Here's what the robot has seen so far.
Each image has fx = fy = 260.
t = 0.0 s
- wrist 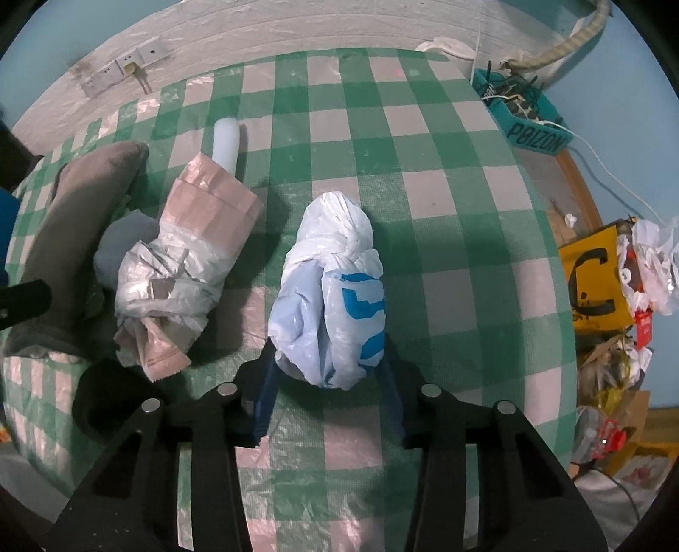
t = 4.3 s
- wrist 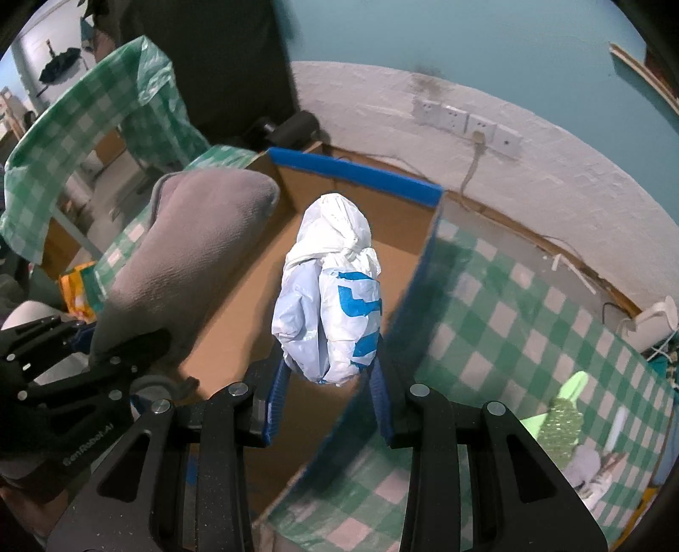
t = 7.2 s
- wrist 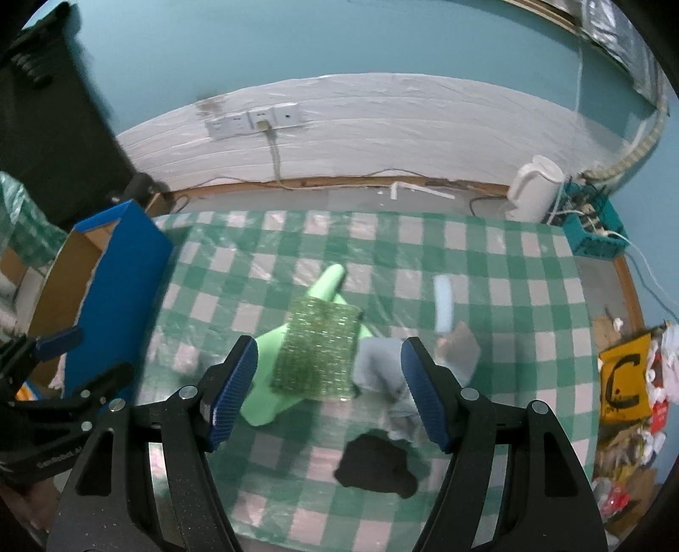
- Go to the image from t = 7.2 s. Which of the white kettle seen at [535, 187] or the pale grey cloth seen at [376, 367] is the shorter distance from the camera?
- I'd say the pale grey cloth.
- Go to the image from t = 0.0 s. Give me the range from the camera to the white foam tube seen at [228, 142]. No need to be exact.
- I'd estimate 16 cm.
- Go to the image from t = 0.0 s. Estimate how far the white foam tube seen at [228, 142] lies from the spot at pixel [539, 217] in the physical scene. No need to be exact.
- It's about 22 cm.
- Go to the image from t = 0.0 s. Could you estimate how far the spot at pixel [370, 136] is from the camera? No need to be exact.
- I'd estimate 17 cm.
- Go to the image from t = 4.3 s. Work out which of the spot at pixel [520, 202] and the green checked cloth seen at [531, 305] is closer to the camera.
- That would be the green checked cloth seen at [531, 305].
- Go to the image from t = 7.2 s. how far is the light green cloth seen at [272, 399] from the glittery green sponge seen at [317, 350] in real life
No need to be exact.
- Straight line: 7 cm.
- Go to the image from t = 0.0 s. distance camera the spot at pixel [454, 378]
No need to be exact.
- Approximately 12 cm.
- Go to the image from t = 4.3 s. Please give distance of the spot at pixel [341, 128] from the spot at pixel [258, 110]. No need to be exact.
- ~32 cm
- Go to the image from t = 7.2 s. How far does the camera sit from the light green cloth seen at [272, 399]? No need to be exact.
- I'd say 24 cm.
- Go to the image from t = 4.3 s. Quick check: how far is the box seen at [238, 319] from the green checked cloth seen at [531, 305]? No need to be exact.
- That's roughly 36 cm.
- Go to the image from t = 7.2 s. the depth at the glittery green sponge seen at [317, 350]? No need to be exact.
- Roughly 25 cm.
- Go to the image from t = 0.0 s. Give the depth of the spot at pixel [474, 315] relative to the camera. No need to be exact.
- About 13 cm.
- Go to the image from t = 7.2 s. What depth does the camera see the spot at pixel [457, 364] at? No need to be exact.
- It's 20 cm away.
